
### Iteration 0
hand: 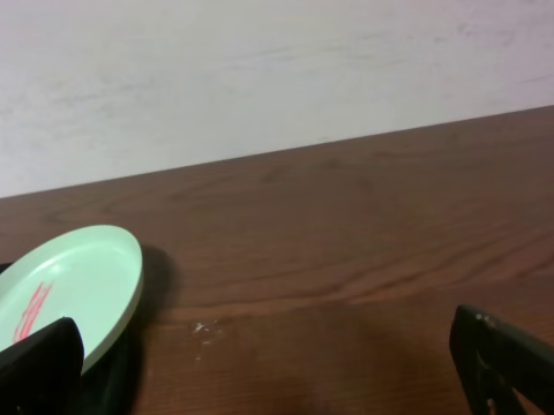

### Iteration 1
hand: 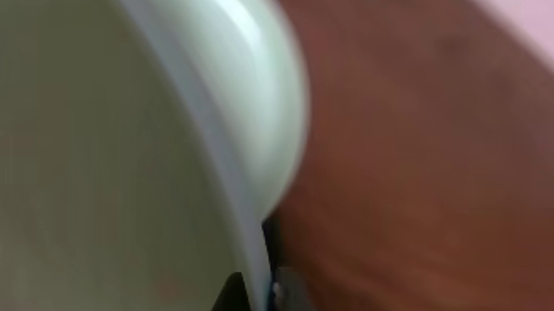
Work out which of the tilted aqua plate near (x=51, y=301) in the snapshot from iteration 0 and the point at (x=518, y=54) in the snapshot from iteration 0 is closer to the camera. the tilted aqua plate near (x=51, y=301) in the snapshot from iteration 0
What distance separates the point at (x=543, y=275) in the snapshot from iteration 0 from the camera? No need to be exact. ~33 cm
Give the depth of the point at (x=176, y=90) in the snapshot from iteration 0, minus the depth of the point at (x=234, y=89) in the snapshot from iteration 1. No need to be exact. 18 cm
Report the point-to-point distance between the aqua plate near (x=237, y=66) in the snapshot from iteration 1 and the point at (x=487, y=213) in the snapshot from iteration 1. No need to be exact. ~27 cm
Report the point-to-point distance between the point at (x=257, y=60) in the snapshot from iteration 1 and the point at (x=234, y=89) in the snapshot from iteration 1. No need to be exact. ~3 cm
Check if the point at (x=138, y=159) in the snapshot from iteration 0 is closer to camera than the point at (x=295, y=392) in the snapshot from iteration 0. no
